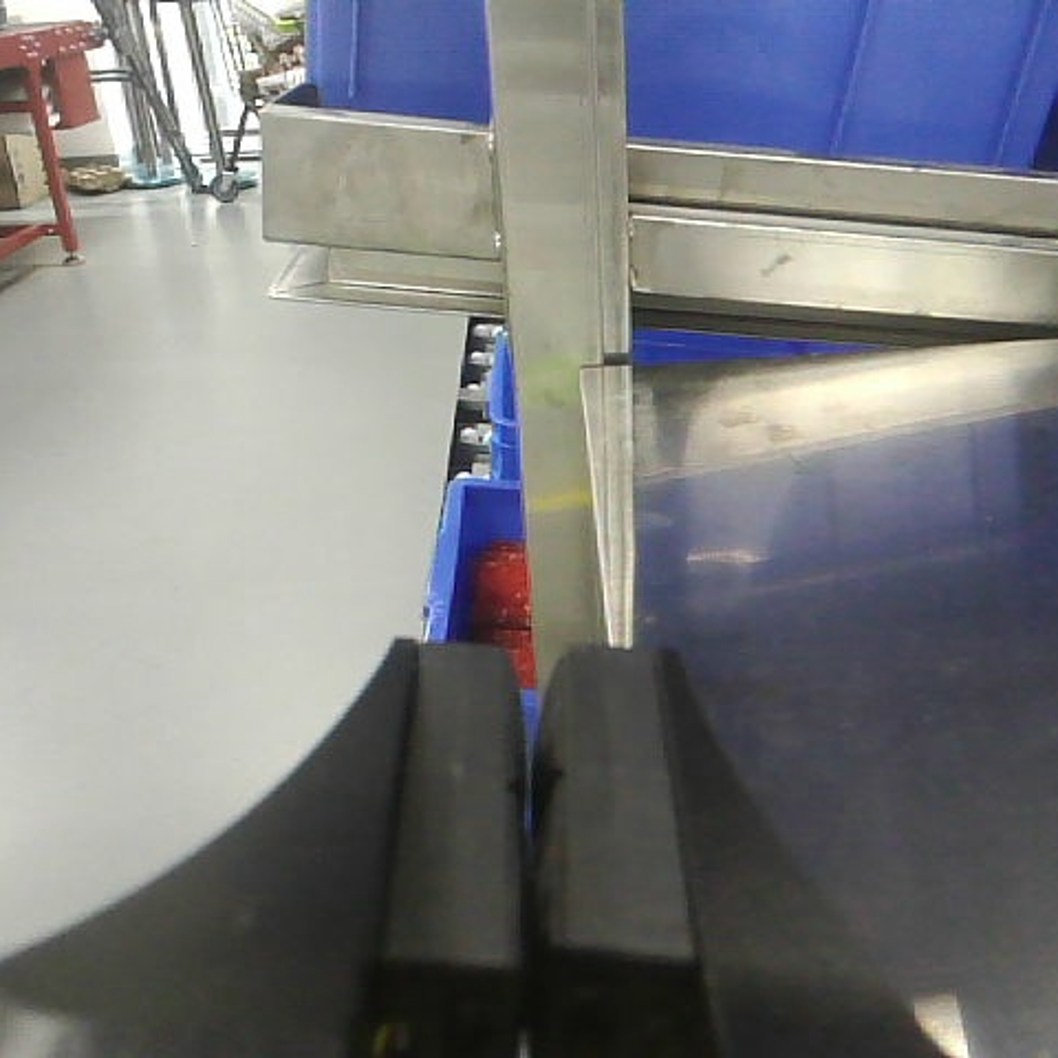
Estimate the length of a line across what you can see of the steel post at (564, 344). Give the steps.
Actual span: about 6.1 cm
Opposite edges: (514, 347), (628, 342)
Span in the image = sqrt((628 - 514)^2 + (347 - 342)^2) = 114 px
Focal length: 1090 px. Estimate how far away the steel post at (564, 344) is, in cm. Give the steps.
Depth = focal length * actual span / span in the image = 1090 * 6.1 / 114 = 58.3 cm
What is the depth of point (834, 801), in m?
0.279
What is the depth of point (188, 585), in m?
1.557
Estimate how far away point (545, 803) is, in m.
0.091
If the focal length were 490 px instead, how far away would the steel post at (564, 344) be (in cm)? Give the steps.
Depth = focal length * actual span / span in the image = 490 * 6.1 / 114 = 26.2 cm
